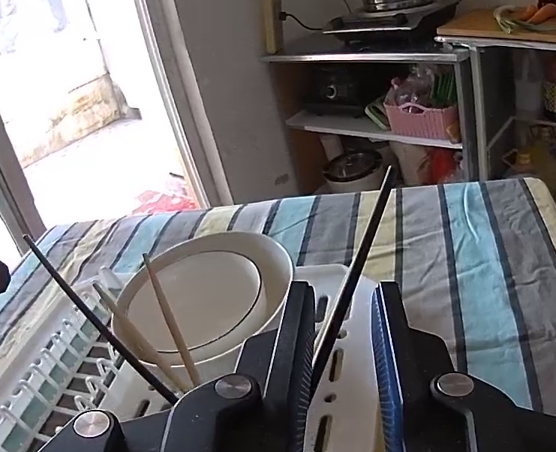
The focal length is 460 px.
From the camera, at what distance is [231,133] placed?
1.535 metres

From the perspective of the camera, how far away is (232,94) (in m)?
1.488

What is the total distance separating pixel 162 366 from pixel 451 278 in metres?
0.267

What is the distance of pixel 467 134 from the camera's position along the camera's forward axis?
118.6 centimetres

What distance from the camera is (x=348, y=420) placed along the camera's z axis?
0.299 m

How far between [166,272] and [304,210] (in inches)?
8.72

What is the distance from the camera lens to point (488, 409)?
0.069 m

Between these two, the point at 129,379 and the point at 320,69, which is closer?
the point at 129,379

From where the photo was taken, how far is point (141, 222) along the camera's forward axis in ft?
2.142

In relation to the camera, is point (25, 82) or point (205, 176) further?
point (25, 82)

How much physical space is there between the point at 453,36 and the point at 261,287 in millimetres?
978

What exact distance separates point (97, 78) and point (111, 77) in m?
0.120

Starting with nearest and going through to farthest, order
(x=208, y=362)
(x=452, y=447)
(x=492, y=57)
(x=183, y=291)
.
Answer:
(x=452, y=447)
(x=208, y=362)
(x=183, y=291)
(x=492, y=57)

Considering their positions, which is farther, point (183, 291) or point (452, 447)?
point (183, 291)

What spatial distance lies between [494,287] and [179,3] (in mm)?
1249

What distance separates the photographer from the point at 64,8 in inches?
100.43

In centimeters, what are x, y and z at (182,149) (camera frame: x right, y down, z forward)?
(-33.3, -25.7, 156.6)

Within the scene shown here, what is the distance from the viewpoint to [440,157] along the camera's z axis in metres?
1.497

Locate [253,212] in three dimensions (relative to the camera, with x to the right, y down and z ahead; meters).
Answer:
(-0.032, -0.018, 0.596)

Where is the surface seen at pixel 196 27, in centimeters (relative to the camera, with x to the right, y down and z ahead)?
(-26.5, -60.5, 132.7)

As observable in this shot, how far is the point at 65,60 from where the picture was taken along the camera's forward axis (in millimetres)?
2691

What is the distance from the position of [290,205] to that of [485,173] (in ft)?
2.917

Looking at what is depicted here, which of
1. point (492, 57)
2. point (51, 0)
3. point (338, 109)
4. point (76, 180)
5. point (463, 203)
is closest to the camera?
point (463, 203)
